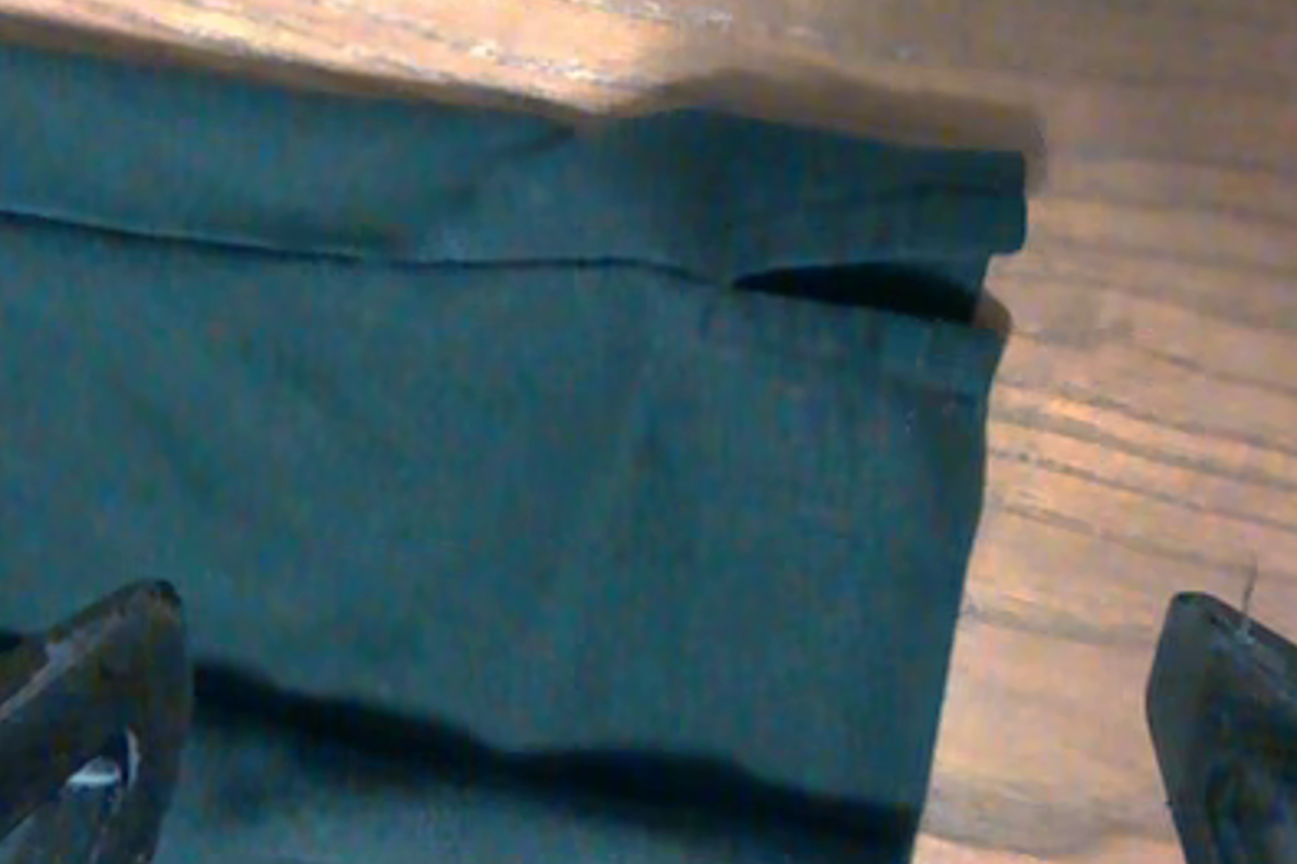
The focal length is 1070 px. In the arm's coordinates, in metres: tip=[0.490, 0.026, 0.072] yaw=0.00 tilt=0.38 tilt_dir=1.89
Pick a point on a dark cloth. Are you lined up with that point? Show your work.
Dark cloth: pixel (500, 386)
Spot straight below the gripper: (734, 466)
Gap right in the image ≈ -0.039 m
Gap up in the image ≈ 0.012 m
Image right, in the arm's axes = (cos(yaw), sin(yaw)) = (cos(0.00), sin(0.00)) = (1.000, 0.000)
Image up, in the arm's axes = (-sin(yaw), cos(yaw)) = (0.000, 1.000)
Move = gap right · image right + gap up · image up = -0.039 · (1.000, 0.000) + 0.012 · (0.000, 1.000) = (-0.039, 0.012) m
Goal = tip + move = (0.490, 0.026) + (-0.039, 0.012) = (0.451, 0.038) m
Distance to move = √((-0.039)² + 0.012²) = 0.041 m
Lined up (within 0.02 m)? 0.041 ≥ 0.02, so no
